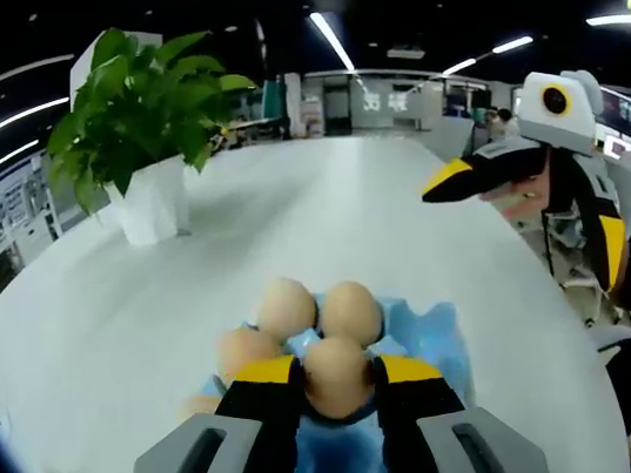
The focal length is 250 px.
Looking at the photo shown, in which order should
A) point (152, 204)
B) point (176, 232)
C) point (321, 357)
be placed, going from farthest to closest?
1. point (176, 232)
2. point (152, 204)
3. point (321, 357)

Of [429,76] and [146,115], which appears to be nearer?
[146,115]

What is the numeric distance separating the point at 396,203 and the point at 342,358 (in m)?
0.351

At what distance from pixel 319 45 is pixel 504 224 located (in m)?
5.135

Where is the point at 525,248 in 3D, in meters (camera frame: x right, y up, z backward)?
(0.284, -0.015, -0.250)

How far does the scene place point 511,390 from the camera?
0.107 m

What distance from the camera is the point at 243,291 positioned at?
9.54 inches

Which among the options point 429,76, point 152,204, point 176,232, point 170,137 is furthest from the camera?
point 429,76

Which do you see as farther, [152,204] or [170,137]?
[152,204]

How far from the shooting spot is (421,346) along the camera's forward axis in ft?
0.459

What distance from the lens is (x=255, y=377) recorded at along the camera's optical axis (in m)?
0.083

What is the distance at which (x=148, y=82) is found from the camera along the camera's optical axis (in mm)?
225

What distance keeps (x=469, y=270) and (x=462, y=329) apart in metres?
0.089

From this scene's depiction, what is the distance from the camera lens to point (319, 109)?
5211mm

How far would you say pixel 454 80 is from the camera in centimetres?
412.7

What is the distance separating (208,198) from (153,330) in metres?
0.403

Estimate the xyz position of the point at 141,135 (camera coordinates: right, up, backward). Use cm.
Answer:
(-22.3, 12.8, -24.2)

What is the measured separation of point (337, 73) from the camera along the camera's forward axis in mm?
4712

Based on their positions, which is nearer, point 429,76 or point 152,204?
point 152,204

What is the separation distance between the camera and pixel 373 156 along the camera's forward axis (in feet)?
2.609

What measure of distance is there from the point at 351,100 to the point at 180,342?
579.8cm

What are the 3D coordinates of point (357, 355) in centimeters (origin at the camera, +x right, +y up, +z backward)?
(2.0, -5.7, -10.8)

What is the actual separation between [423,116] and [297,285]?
19.199ft
